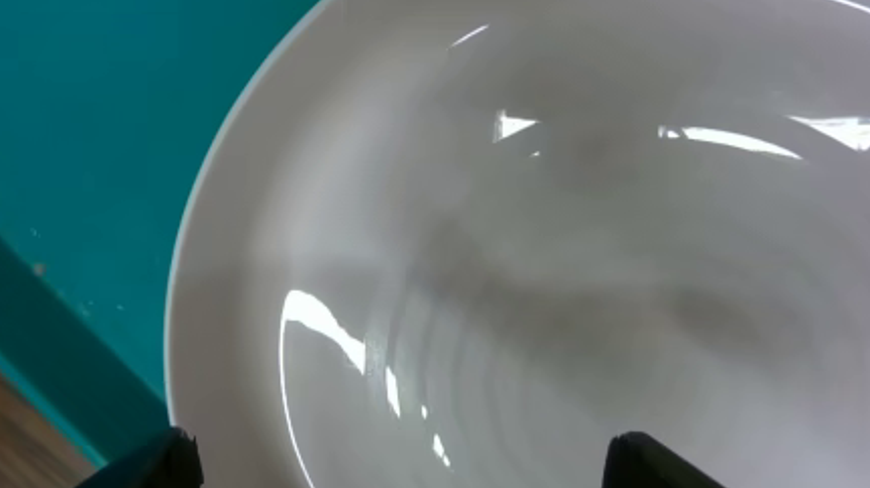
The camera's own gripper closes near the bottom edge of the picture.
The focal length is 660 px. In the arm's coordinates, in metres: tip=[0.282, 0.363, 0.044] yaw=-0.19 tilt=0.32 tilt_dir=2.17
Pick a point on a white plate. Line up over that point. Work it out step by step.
White plate: at (622, 188)
Where the gripper would land: (447, 352)
Error right in the picture ≈ 0.032 m
Error up in the picture ≈ 0.036 m
Picture right, in the arm's axes = (cos(yaw), sin(yaw)) = (cos(-0.19), sin(-0.19)) = (0.982, -0.189)
Picture up, in the arm's axes = (-sin(yaw), cos(yaw)) = (0.189, 0.982)
Move = error right × picture right + error up × picture up = 0.032 × (0.982, -0.189) + 0.036 × (0.189, 0.982) = (0.038, 0.029) m
Goal = tip + move = (0.282, 0.363) + (0.038, 0.029) = (0.320, 0.392) m
Length of the move = √(0.038² + 0.029²) = 0.048 m
Already lined up (within 0.02 m)? 0.048 ≥ 0.02, so no
